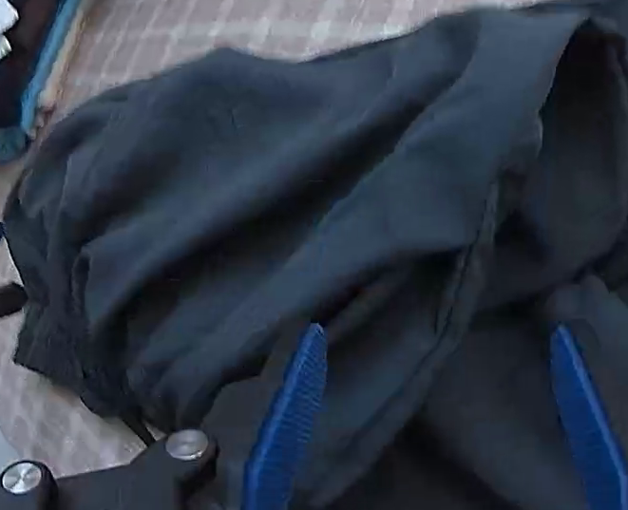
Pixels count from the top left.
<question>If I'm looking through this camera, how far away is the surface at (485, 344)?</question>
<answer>17.5 centimeters</answer>
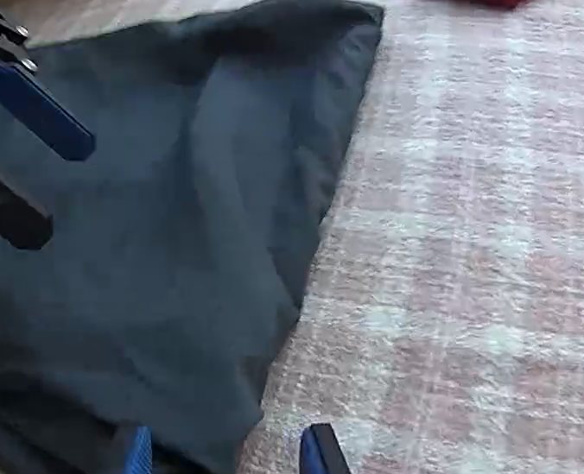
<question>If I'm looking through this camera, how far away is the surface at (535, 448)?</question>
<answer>13.9 centimeters</answer>
